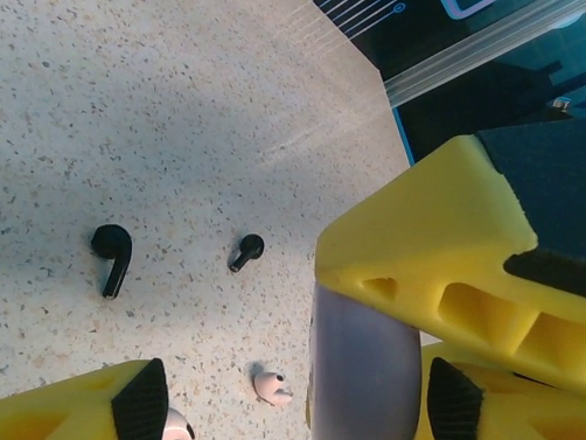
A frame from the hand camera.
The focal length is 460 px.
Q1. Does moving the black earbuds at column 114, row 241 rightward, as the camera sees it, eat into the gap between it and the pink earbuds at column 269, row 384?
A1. yes

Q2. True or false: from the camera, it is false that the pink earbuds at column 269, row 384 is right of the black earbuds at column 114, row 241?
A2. false

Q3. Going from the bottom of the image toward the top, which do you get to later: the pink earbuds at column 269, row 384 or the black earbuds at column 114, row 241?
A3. the black earbuds

